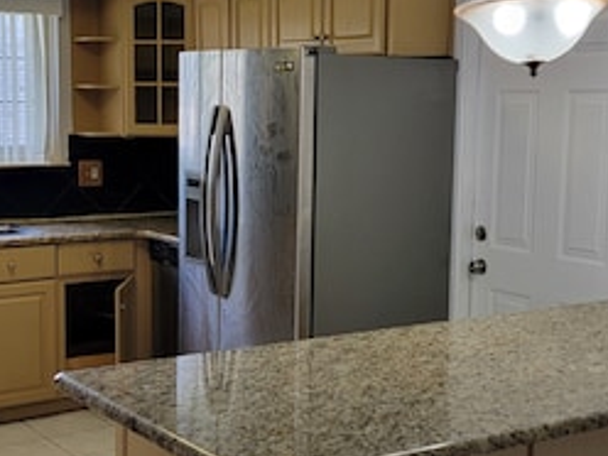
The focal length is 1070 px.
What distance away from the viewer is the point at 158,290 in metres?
4.93

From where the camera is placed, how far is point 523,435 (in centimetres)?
189

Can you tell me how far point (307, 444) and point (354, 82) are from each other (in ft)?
7.31

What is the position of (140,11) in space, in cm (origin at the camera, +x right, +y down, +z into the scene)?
(-77, -102, 502)

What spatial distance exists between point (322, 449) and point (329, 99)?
219 cm

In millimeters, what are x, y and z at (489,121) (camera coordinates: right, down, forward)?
(665, -384, 3846)

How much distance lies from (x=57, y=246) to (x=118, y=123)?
78 cm

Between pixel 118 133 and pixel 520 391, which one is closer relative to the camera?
pixel 520 391

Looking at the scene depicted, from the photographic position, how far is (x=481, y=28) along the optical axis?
2222mm

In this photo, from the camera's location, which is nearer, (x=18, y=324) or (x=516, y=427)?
(x=516, y=427)

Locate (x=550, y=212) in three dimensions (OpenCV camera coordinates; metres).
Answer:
(0.83, -0.05, 3.61)

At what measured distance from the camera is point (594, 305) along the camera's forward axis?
3.09m

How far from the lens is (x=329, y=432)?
185 cm

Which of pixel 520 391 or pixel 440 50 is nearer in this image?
pixel 520 391

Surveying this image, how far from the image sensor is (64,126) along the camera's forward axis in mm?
5245

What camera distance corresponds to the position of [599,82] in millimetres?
3386

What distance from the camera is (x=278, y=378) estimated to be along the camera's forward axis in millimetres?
2211

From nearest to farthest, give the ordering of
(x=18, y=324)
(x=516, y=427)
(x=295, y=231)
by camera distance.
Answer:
(x=516, y=427) < (x=295, y=231) < (x=18, y=324)

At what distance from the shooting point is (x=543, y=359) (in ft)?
8.00

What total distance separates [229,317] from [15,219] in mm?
1464

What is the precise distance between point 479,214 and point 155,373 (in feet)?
6.48

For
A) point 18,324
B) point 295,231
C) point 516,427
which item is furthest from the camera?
point 18,324

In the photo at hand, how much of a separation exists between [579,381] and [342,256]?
5.65 ft
